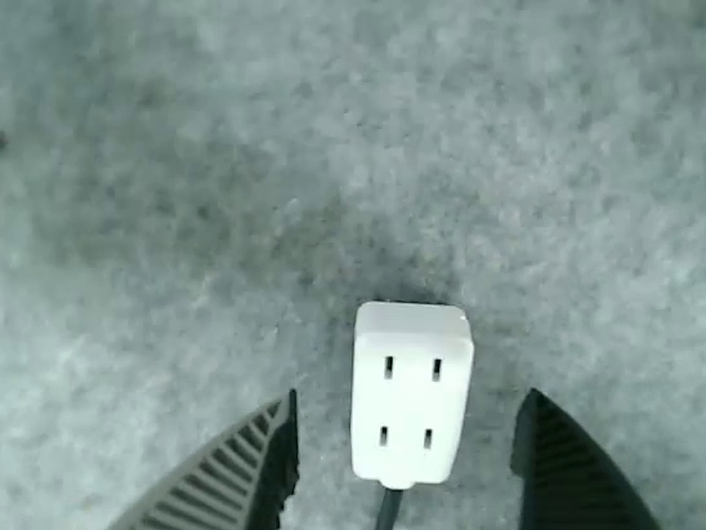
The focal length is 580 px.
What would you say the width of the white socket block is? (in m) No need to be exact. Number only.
0.03
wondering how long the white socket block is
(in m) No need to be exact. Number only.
0.05
